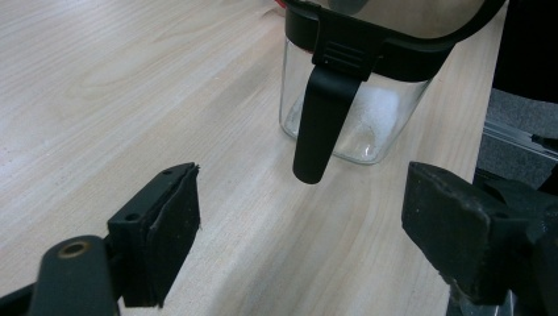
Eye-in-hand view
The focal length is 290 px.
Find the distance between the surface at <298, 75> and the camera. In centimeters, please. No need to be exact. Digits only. 14
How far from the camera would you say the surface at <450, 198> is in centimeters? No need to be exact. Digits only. 8
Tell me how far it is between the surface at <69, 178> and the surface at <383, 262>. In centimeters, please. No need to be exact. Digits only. 17
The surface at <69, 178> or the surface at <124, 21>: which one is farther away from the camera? surface at <124, 21>
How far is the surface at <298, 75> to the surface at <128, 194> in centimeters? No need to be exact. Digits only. 11
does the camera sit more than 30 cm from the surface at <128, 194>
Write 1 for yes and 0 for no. 0
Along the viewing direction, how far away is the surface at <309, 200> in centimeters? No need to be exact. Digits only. 16
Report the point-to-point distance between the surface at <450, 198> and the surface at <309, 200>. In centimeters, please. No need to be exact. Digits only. 9
